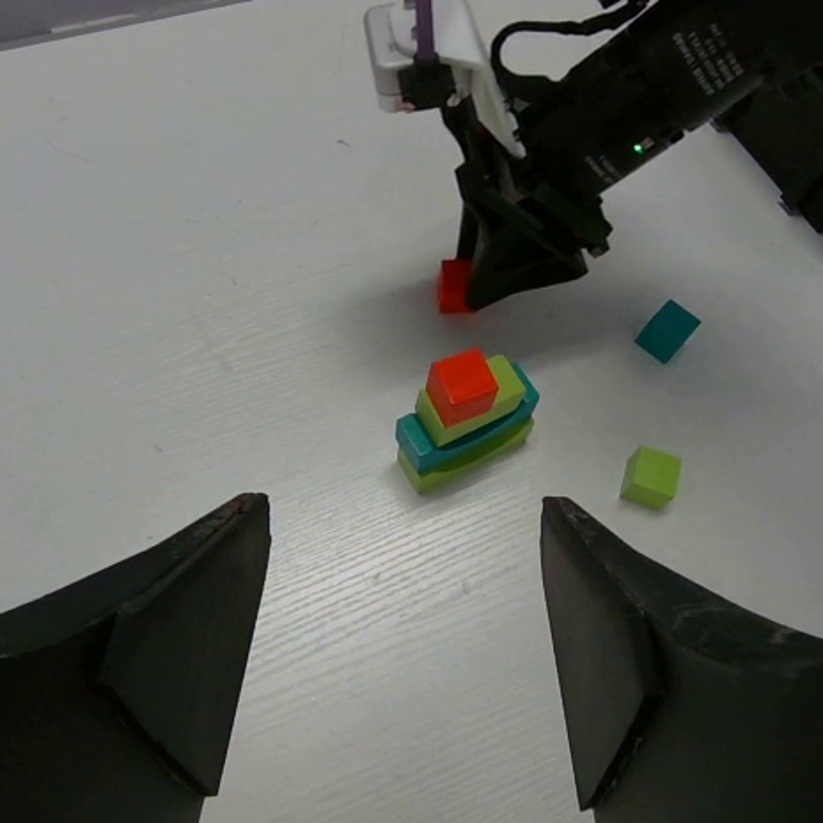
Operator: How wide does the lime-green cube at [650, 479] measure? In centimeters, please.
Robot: about 2.8 cm
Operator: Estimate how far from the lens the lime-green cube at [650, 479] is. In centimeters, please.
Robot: about 39.0 cm
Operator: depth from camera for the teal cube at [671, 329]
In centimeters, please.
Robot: about 43.1 cm
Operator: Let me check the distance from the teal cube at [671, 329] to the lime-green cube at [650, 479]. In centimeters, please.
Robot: about 10.3 cm
